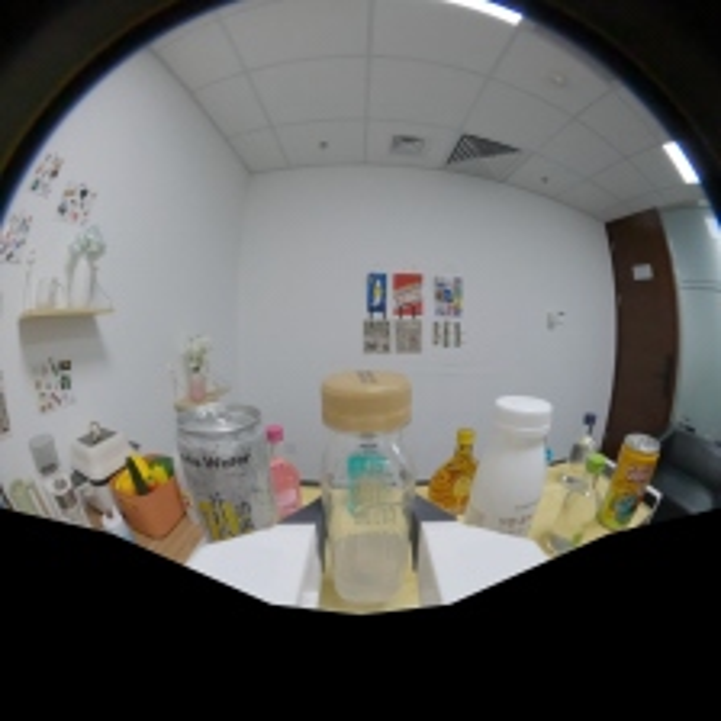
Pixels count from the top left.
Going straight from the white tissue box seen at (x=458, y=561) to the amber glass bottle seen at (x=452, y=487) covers 8 inches.
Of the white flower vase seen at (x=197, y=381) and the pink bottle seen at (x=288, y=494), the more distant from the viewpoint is the white flower vase.
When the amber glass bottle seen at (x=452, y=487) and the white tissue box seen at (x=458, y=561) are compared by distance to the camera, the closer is the white tissue box.
